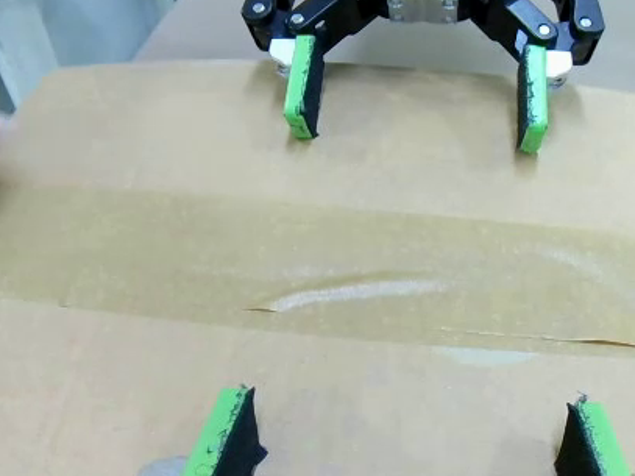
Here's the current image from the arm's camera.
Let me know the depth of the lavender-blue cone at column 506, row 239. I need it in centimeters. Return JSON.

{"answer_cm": null}

Can you tell how far the tape at column 334, row 280 is from the camera? I need it in centimeters. Return JSON.

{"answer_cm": 17.2}

If you measured straight from the spot at column 632, row 353 to the spot at column 247, row 369 with a ruler, what would you get? I need it in centimeters. Return JSON.

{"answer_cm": 11.2}

